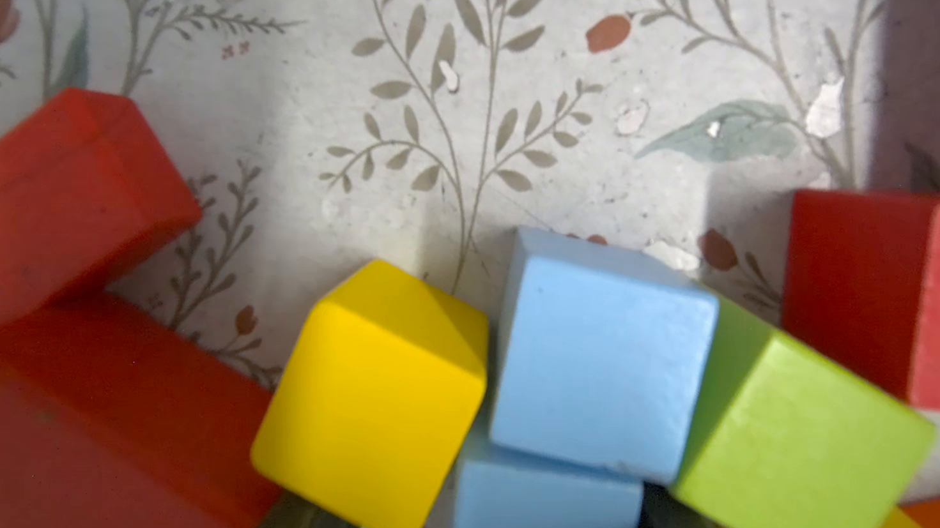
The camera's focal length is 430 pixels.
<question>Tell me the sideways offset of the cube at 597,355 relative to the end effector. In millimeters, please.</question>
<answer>17 to the right</answer>
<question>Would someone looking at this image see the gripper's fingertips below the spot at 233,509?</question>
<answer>no</answer>
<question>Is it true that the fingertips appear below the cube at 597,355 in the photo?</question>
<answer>yes</answer>
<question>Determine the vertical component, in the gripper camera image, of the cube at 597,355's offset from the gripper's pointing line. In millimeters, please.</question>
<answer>38 up</answer>
